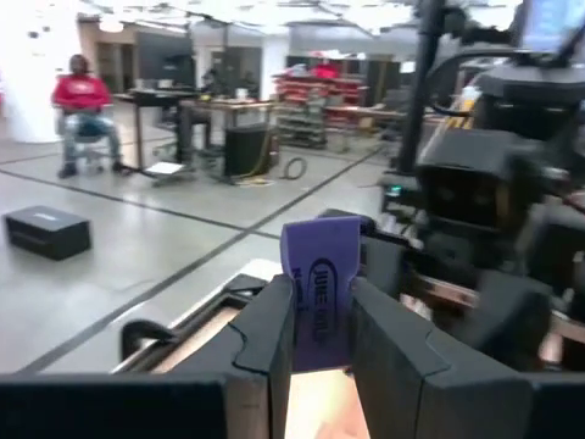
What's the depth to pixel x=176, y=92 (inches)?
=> It's about 155.6 in away.
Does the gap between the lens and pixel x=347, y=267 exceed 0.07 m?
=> yes
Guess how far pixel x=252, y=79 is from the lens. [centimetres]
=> Close to 501.3 cm.
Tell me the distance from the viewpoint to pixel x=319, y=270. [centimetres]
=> About 10.5 cm.
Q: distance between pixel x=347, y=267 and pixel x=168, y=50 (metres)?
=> About 4.308 m, straight-line.
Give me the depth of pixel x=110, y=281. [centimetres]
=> Roughly 229.6 cm.
